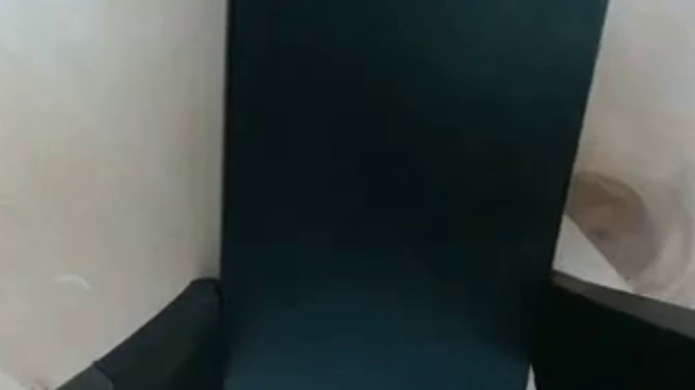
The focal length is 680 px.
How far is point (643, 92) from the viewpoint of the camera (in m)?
0.088

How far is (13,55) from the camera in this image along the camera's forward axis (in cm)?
7.8

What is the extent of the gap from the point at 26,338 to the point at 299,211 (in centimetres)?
4.3

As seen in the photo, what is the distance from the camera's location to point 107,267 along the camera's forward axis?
0.090 metres

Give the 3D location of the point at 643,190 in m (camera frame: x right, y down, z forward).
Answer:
(0.040, -0.001, 0.093)

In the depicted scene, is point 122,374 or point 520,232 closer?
point 122,374

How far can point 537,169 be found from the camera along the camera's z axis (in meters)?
0.090

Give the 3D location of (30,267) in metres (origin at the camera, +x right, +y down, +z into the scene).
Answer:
(-0.043, 0.010, 0.089)

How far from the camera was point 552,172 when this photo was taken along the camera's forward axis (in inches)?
3.56

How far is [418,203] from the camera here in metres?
0.090

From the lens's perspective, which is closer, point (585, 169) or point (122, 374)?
point (122, 374)

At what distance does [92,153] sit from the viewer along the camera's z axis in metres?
0.083

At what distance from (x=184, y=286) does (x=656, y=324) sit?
5.9 cm

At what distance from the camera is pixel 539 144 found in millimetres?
89

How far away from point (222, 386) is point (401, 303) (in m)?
0.029

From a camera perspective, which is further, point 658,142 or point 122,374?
point 658,142

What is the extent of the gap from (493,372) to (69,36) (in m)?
0.074

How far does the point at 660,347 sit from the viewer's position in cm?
7.5

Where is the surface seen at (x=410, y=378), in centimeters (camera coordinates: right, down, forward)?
(0.9, 2.7, 10.0)

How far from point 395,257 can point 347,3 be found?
34mm

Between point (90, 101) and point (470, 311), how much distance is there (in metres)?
0.058
